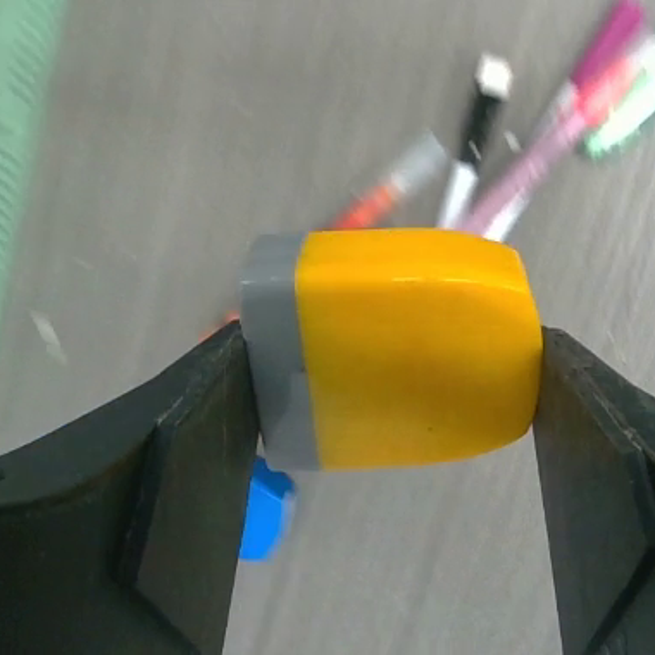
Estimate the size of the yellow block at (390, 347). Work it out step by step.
Real size ≈ 4.2 cm
Edge pixels: (304, 353), (540, 337)
Size in pixels = √((540 - 304)² + (353 - 337)²) = 237 px
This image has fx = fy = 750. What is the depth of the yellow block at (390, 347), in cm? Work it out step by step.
Depth = focal length × real size / size in pixels = 750 × 4.2 / 237 = 13.3 cm
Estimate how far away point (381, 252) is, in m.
0.132
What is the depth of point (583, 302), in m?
0.317
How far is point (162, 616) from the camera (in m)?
0.087
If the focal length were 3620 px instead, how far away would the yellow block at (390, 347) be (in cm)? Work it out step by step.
Depth = focal length × real size / size in pixels = 3620 × 4.2 / 237 = 64.2 cm
